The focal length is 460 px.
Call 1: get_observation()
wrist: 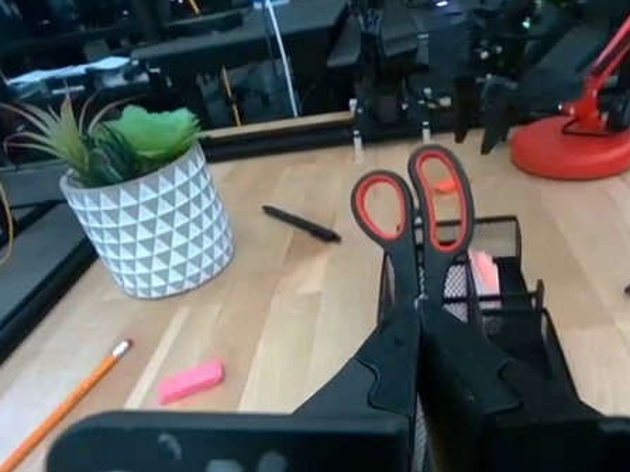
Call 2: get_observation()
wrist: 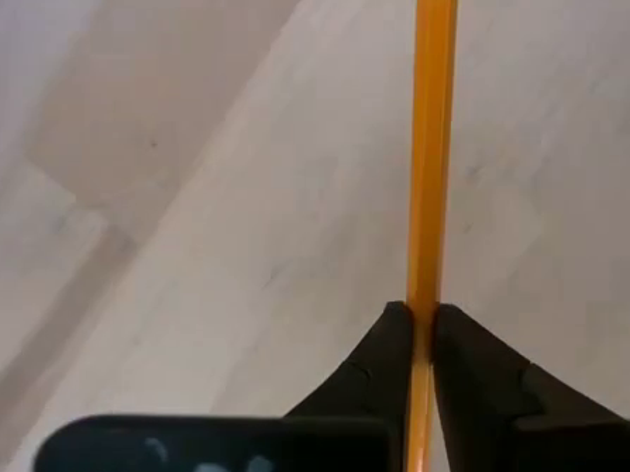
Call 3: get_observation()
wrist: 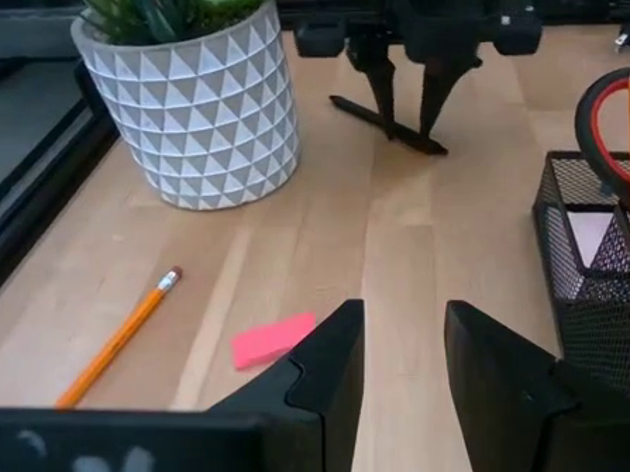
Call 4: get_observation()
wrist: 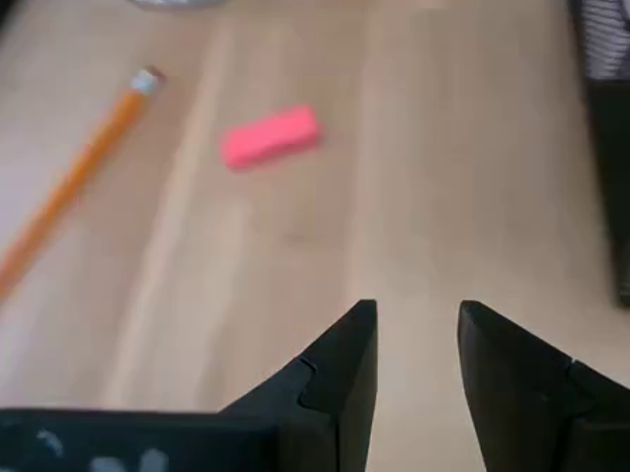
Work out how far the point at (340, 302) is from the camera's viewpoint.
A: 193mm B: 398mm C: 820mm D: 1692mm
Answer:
A: 193mm
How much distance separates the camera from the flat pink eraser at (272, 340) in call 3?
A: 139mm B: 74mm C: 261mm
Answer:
C: 261mm
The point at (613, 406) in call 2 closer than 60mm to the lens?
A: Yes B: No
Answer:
B: No
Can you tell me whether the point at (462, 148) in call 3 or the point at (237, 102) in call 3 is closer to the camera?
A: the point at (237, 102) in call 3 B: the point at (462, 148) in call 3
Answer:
A: the point at (237, 102) in call 3
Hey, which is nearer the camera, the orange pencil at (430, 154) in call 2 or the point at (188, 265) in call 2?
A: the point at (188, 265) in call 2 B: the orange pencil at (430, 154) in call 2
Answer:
B: the orange pencil at (430, 154) in call 2
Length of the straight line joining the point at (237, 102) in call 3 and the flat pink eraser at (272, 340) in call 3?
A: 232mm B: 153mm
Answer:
B: 153mm
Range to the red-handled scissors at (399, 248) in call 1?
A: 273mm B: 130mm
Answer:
A: 273mm
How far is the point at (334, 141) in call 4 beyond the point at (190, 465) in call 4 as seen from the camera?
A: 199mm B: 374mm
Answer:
A: 199mm
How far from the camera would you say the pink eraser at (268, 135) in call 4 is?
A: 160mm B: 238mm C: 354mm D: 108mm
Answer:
B: 238mm
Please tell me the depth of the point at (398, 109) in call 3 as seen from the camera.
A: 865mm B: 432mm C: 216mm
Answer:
B: 432mm
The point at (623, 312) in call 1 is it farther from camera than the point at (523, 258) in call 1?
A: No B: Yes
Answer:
A: No
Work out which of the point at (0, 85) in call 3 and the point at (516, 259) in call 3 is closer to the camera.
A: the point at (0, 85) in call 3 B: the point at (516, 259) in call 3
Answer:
B: the point at (516, 259) in call 3
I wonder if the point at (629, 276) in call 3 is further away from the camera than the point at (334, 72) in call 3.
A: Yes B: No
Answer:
B: No
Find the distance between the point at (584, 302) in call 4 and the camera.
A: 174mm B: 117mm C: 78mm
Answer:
A: 174mm
